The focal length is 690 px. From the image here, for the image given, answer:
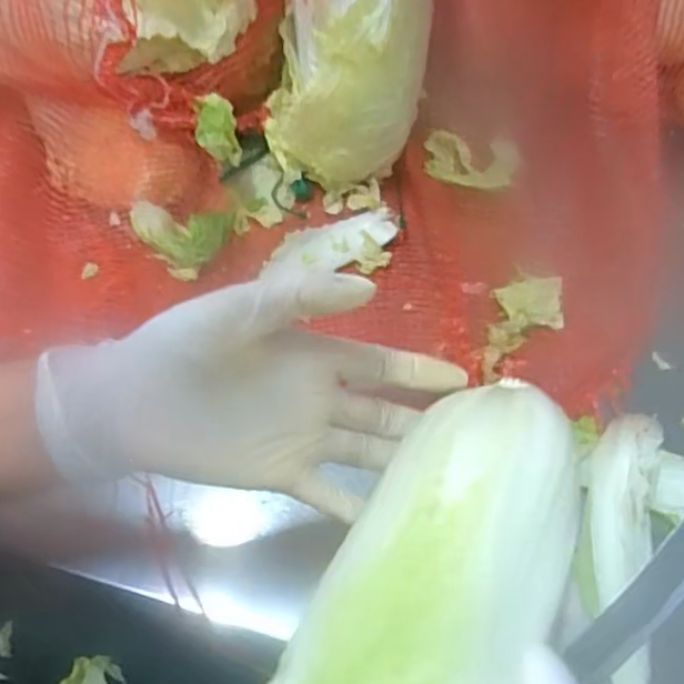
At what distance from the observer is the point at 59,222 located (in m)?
0.50

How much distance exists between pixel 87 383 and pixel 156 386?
0.03 m

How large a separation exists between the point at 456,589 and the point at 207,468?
0.372 ft

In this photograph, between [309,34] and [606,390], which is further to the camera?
[309,34]

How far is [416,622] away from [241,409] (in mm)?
112

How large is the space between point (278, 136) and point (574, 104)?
0.765 ft

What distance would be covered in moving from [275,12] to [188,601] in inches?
17.15

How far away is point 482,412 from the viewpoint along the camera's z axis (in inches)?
11.85

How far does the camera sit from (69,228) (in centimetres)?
50.1

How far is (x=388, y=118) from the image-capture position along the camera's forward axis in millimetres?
523

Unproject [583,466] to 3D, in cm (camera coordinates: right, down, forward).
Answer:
(14.7, 8.0, 42.8)

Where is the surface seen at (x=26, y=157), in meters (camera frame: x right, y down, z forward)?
(-0.234, -0.132, 0.502)

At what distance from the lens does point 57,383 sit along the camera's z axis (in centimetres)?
27.8

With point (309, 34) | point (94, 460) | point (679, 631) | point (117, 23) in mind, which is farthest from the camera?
point (309, 34)

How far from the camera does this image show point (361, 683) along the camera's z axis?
21.8 cm

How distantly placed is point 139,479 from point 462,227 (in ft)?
0.99

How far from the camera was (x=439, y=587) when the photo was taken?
0.772 ft

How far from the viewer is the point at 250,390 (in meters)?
0.29

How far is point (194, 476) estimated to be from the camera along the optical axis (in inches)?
11.26

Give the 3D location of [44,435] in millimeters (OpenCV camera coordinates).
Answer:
(-125, 40, 277)

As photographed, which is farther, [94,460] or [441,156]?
[441,156]

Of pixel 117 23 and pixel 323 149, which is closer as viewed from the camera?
pixel 117 23

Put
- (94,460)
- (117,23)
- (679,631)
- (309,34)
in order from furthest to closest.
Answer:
(309,34) → (117,23) → (679,631) → (94,460)
